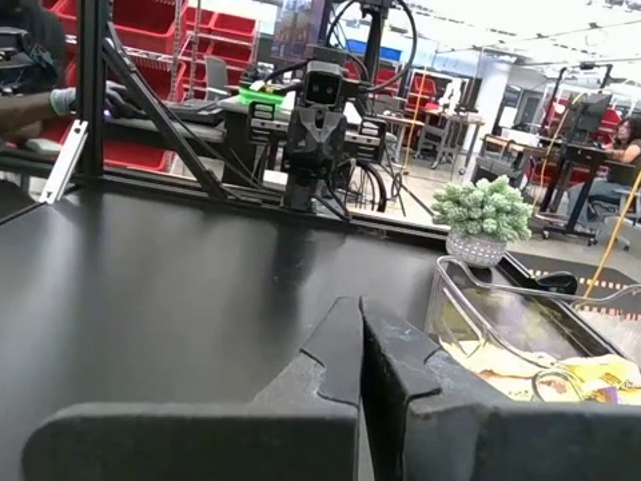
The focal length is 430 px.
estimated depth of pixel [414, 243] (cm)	79.3
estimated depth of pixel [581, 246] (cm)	470.7
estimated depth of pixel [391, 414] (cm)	7.1
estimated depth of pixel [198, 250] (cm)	57.1
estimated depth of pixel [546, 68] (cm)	515.9
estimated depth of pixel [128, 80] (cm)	70.8
